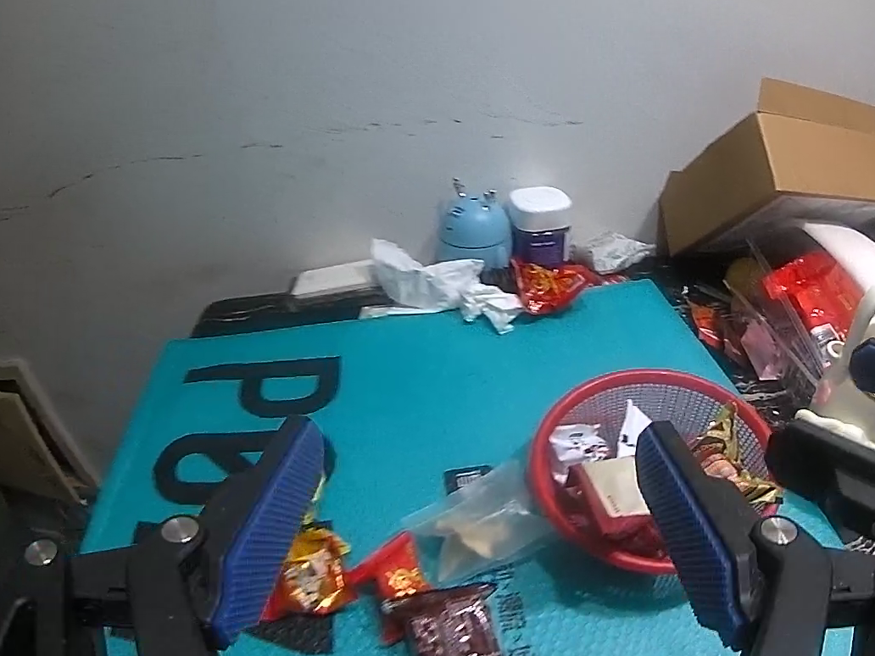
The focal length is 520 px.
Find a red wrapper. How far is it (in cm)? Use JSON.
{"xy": [549, 287], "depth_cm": 55.7}
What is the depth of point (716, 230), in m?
0.539
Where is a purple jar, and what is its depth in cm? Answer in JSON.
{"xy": [541, 228], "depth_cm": 58.8}
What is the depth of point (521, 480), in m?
0.333
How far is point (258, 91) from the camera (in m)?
0.522
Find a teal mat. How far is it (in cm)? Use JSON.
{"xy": [392, 376], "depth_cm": 49.1}
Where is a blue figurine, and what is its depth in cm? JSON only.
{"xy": [473, 228], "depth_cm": 57.1}
